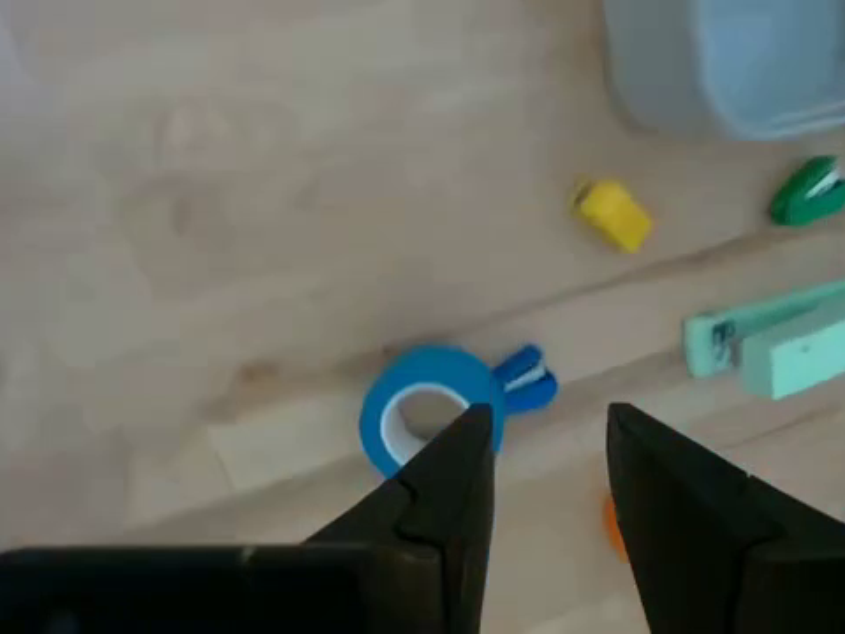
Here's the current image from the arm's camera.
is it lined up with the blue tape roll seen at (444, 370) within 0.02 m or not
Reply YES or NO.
NO.
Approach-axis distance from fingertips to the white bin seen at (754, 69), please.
Roughly 20.4 cm.
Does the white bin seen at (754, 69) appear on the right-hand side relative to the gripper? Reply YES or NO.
YES.
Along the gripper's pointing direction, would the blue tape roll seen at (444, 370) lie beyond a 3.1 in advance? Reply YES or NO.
YES.
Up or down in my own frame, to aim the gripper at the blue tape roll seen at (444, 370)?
Down.
